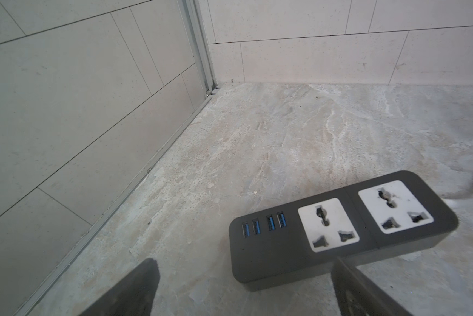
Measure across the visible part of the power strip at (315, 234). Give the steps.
True size ≈ 15.6 cm
Edge pixels: (231, 256), (443, 202)
Size in the image = sqrt((443 - 231)^2 + (256 - 202)^2) = 219 px
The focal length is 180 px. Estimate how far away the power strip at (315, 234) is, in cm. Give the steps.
Distance from the camera = focal length * true size / size in the image = 180 * 15.6 / 219 = 12.8 cm
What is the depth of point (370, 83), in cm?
32.5
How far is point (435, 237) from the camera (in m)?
0.12
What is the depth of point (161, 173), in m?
0.26
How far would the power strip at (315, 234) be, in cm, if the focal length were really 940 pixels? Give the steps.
Distance from the camera = focal length * true size / size in the image = 940 * 15.6 / 219 = 67.0 cm
